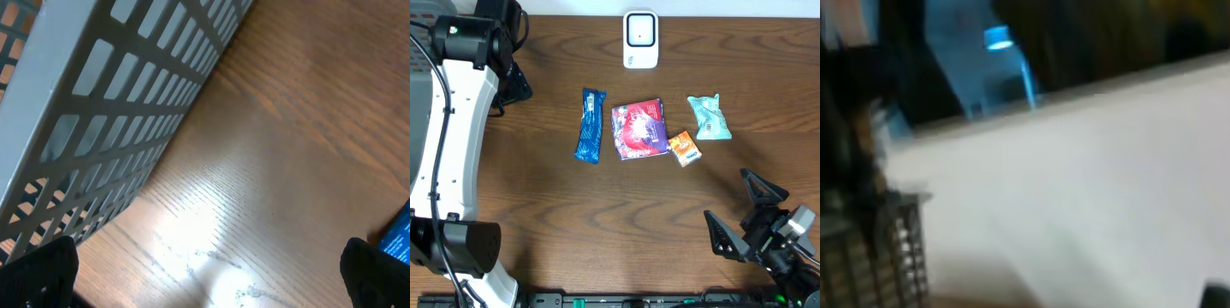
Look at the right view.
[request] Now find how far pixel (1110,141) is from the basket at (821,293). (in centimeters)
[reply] 46.9 cm
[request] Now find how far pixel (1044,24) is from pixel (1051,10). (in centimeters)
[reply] 3.2 cm
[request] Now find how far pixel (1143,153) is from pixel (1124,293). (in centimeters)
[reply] 23.2 cm
